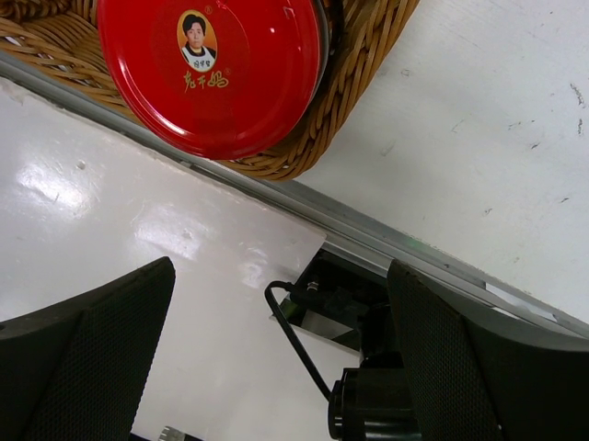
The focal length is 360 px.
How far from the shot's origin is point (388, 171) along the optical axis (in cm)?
26.8

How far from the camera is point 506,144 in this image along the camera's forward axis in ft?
0.791

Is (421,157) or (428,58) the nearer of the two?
(428,58)

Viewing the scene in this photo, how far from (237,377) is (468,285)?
0.313 meters

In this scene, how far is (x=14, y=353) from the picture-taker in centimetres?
6.7

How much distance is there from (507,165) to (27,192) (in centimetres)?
41.4

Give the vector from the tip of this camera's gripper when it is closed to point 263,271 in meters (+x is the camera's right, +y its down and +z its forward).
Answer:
(-0.023, 0.027, 0.198)

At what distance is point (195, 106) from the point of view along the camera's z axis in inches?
4.31

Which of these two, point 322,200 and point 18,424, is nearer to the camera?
point 18,424

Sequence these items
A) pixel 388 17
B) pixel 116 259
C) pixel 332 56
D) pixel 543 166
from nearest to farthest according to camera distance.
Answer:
pixel 388 17 < pixel 332 56 < pixel 543 166 < pixel 116 259

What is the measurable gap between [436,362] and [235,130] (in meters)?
0.088

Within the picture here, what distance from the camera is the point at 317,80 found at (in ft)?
0.348

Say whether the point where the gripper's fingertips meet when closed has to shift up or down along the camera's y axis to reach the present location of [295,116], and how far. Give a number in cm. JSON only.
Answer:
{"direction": "up", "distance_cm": 4.9}

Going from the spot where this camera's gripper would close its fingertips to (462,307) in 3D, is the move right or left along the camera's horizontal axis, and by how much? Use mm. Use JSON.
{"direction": "right", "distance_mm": 49}

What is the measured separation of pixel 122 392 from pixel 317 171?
207mm

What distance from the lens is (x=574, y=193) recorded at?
252 millimetres

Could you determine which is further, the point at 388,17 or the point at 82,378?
the point at 388,17

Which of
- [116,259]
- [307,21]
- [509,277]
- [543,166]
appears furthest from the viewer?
[116,259]

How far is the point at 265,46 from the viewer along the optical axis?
0.316 feet

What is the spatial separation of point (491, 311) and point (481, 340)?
0.022 m

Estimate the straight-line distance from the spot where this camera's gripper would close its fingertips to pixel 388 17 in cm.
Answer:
12.0

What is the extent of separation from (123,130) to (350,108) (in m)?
0.196

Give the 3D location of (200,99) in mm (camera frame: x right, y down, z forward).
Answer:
(-28, -38, 108)

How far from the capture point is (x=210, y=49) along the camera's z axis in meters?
0.100

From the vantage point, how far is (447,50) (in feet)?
0.705

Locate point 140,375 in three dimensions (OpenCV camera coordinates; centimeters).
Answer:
(-5.1, 5.0, 11.9)

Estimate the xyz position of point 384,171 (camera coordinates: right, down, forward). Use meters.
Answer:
(0.067, -0.041, 0.269)
